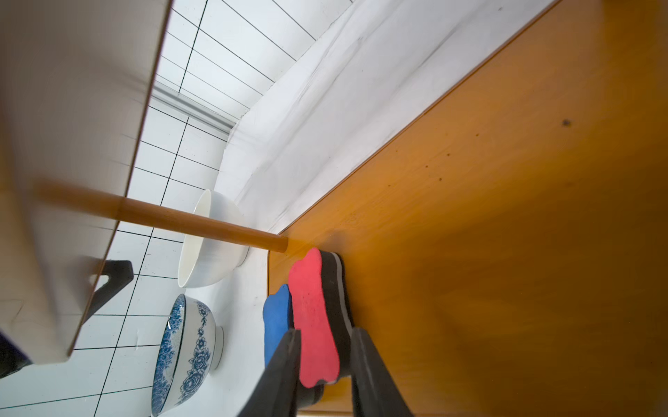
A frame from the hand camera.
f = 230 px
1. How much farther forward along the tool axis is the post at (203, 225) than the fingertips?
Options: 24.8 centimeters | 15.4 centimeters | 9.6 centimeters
9.6 centimeters
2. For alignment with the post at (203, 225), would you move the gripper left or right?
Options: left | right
left
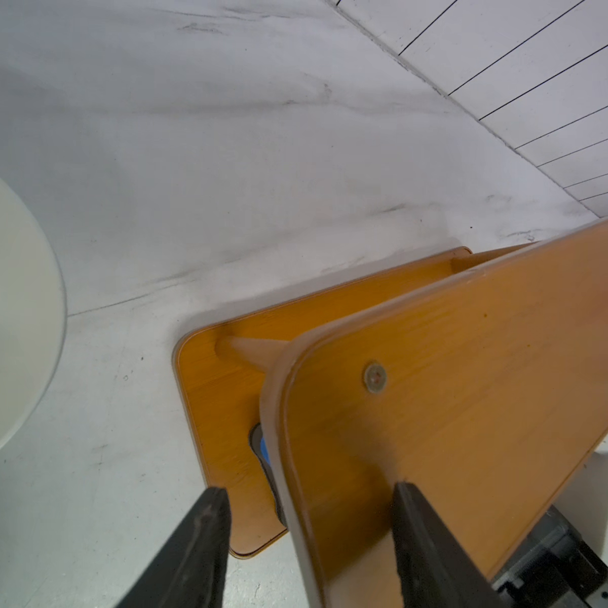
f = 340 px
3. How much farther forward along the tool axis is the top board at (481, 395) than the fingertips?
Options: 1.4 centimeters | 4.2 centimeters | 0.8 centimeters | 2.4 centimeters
2.4 centimeters
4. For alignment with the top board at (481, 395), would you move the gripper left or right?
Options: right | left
right
